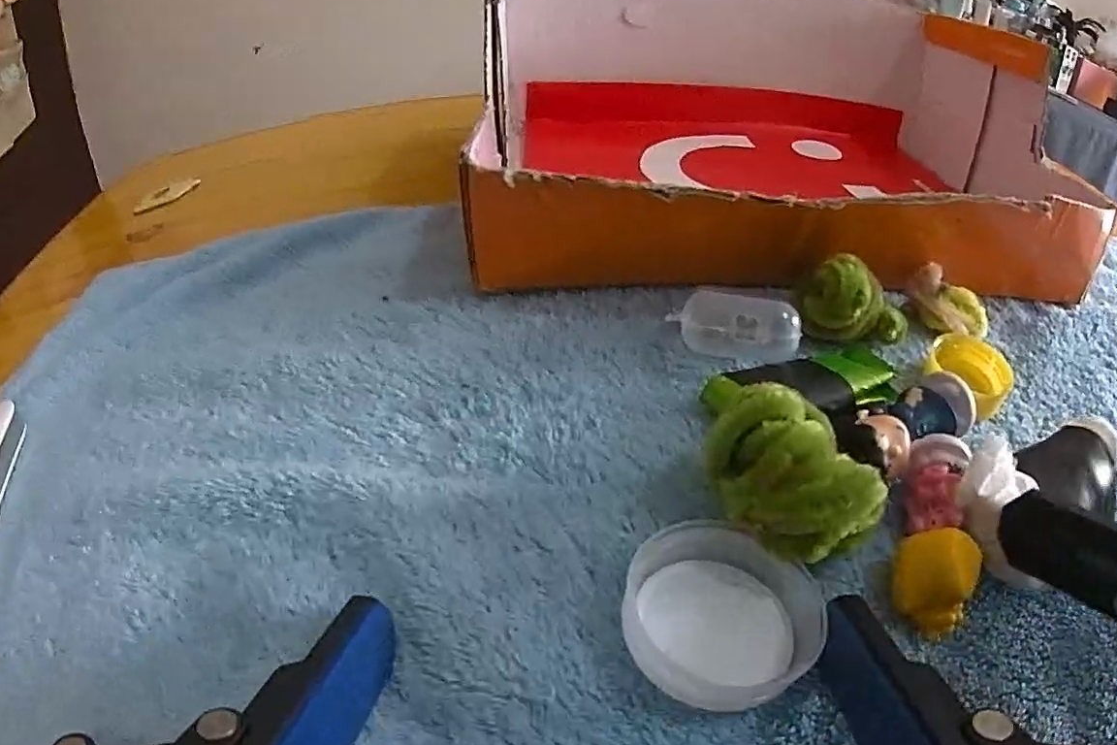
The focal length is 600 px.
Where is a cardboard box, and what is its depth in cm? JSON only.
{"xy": [1010, 225], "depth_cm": 17.1}
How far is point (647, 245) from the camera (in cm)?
18.0
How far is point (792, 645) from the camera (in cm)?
11.5
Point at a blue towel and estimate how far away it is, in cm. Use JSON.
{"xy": [267, 427], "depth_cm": 15.3}
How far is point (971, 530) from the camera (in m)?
0.122
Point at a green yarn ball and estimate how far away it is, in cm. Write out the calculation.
Pixel: (784, 484)
Opposite edges: (741, 525), (833, 433)
Apparent size = sqrt((833 - 741)**2 + (525 - 433)**2) = 130 px
Physical size ~ 2.7 cm
Distance from the camera = focal length * physical size / apparent size = 600 * 2.7 / 130 = 12.5 cm
